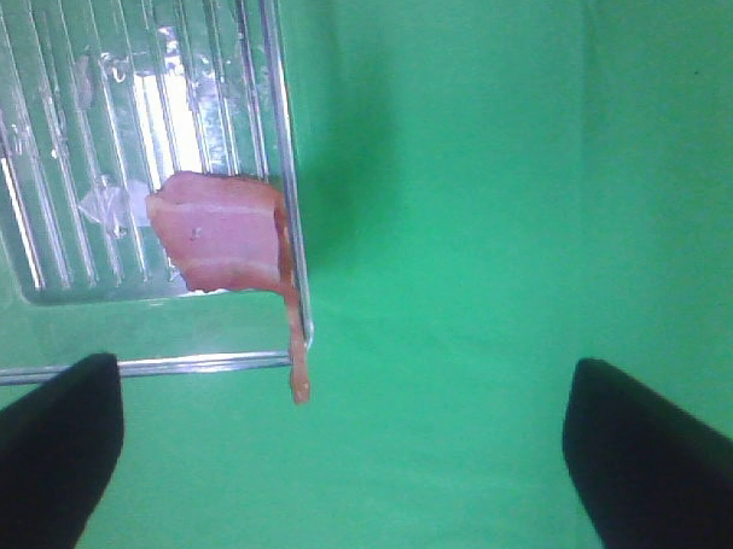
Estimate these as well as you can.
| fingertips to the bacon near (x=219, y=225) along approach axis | 128 mm |
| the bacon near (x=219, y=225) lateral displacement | Left by 48 mm |
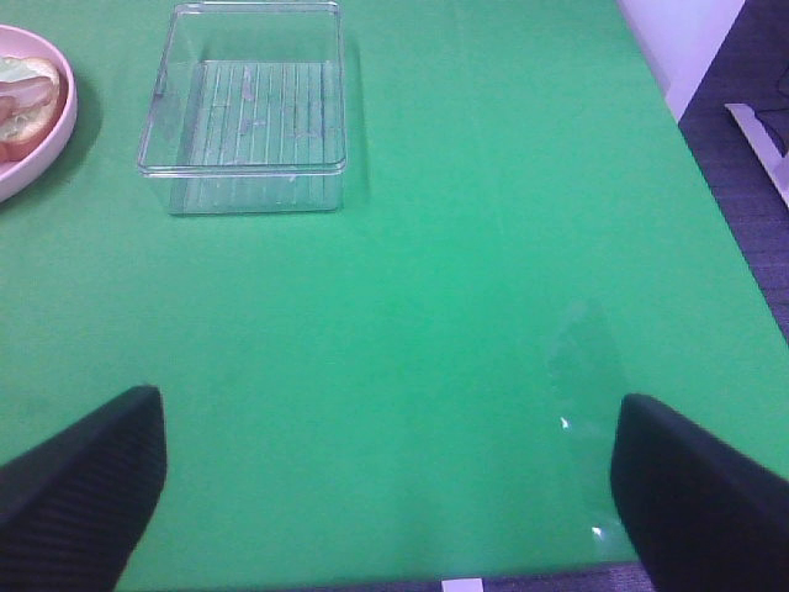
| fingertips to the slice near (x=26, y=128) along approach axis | 347 mm |
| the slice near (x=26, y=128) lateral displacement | Left by 250 mm |
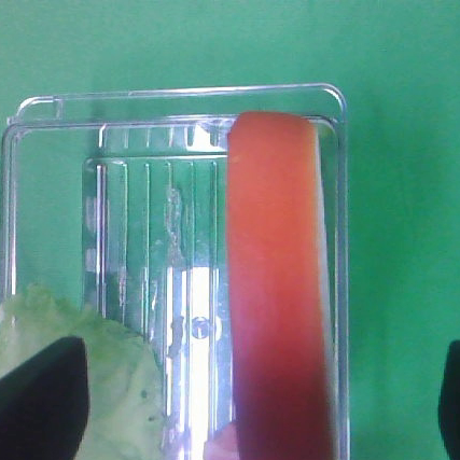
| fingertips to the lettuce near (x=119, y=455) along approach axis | 91 mm |
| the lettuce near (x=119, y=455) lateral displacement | Left by 63 mm |
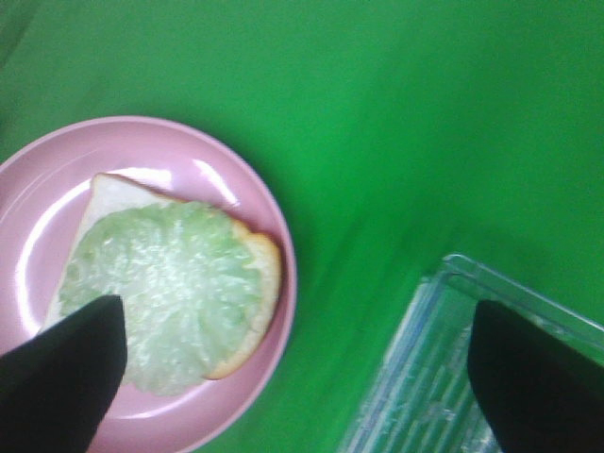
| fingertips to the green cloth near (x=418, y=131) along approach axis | 232 mm |
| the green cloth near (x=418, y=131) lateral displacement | Right by 88 mm |
